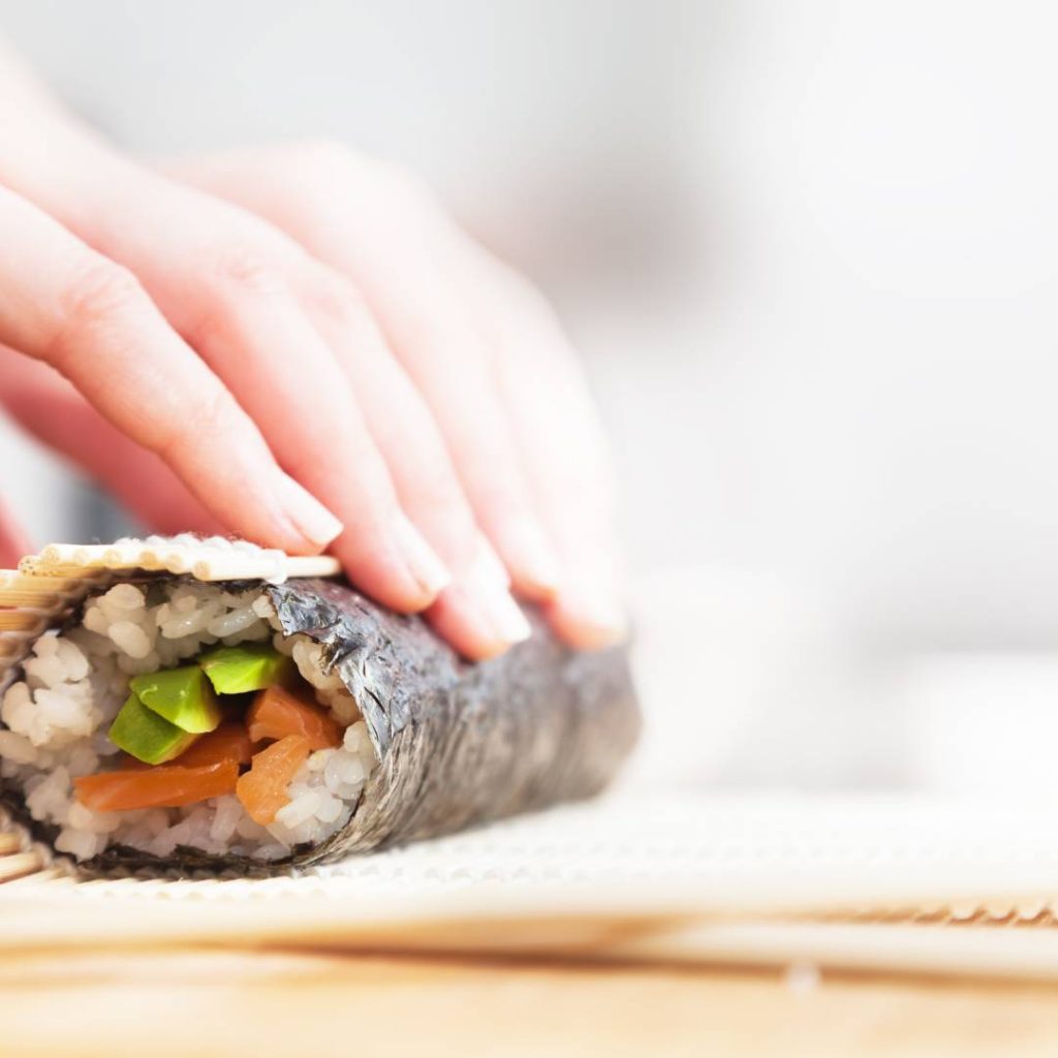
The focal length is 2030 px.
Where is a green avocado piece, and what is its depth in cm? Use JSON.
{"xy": [246, 667], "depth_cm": 26.2}
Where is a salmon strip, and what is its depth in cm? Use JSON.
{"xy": [156, 786], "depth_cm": 26.7}
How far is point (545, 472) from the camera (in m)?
0.365
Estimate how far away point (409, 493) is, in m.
0.306
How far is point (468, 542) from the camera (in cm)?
30.9
